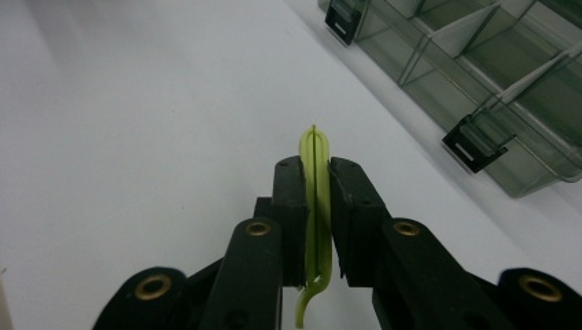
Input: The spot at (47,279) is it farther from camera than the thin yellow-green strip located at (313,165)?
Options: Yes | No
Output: Yes
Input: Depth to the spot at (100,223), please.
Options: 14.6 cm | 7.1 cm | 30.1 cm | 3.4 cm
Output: 14.6 cm
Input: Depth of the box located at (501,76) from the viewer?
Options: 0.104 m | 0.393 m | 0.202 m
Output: 0.202 m
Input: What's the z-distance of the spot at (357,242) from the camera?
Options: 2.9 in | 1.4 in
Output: 2.9 in
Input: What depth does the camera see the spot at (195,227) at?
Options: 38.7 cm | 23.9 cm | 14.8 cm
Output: 14.8 cm
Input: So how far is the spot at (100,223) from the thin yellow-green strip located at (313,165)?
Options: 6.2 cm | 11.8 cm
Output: 11.8 cm
